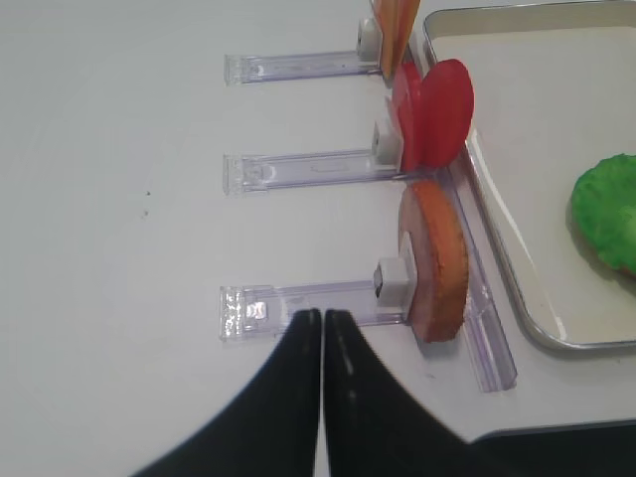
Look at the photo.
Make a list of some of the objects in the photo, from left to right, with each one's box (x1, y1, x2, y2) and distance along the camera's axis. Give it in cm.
- brown toy patty: [399, 180, 469, 342]; 26.2 cm
- metal tray: [424, 0, 636, 350]; 46.5 cm
- green toy lettuce: [571, 154, 636, 276]; 36.2 cm

